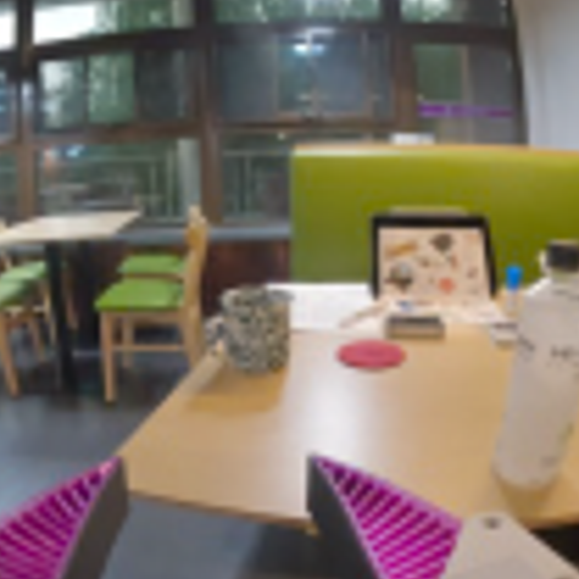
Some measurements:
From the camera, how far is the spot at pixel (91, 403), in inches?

80.5

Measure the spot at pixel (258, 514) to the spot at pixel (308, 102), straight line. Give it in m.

2.933

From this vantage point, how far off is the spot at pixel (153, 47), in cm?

281.2

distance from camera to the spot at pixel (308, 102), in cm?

294.7

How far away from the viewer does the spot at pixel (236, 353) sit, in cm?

60.3

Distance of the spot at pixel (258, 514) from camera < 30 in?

Yes.

